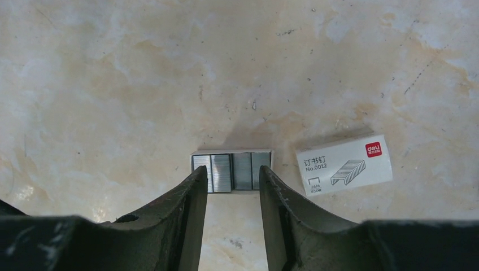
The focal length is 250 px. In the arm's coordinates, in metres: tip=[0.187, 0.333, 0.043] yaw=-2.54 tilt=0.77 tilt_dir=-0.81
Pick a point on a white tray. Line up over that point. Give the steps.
White tray: at (240, 169)
Spot straight below the gripper: (238, 163)
Error right in the picture ≈ 0.002 m
Error up in the picture ≈ -0.004 m
Picture right, in the arm's axes = (cos(yaw), sin(yaw)) = (cos(-2.54), sin(-2.54)) = (-0.824, -0.566)
Picture up, in the arm's axes = (-sin(yaw), cos(yaw)) = (0.566, -0.824)
Move = error right × picture right + error up × picture up = 0.002 × (-0.824, -0.566) + (-0.004) × (0.566, -0.824) = (-0.004, 0.002) m
Goal = tip + move = (0.187, 0.333) + (-0.004, 0.002) = (0.183, 0.335) m
Distance to move = √((-0.004)² + 0.002²) = 0.004 m
Lined up to begin with (within 0.02 m)? 0.004 < 0.02, so yes
